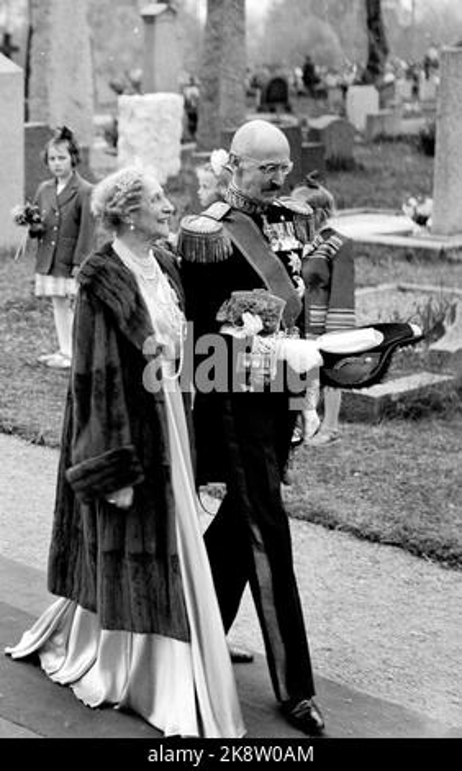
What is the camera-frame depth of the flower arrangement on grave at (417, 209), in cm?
1600.0
